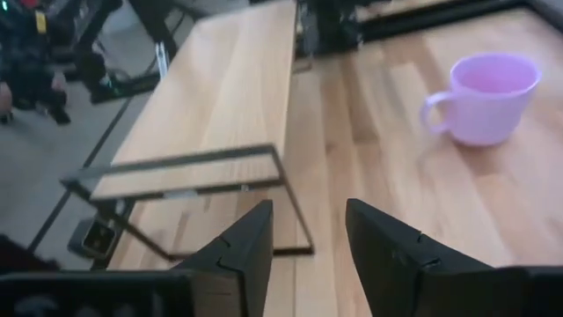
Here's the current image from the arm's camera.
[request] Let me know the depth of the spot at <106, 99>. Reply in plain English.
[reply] In camera coordinates, the spot at <106, 99> has a depth of 0.749 m.
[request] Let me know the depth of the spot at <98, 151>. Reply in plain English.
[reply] In camera coordinates, the spot at <98, 151> has a depth of 2.054 m.
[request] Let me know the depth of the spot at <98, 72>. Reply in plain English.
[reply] In camera coordinates, the spot at <98, 72> has a depth of 0.721 m.
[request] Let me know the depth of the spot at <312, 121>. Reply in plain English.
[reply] In camera coordinates, the spot at <312, 121> has a depth of 0.490 m.
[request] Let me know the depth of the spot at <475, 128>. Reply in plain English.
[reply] In camera coordinates, the spot at <475, 128> has a depth of 0.343 m.
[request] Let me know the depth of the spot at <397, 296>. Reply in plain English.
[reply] In camera coordinates, the spot at <397, 296> has a depth of 0.069 m.
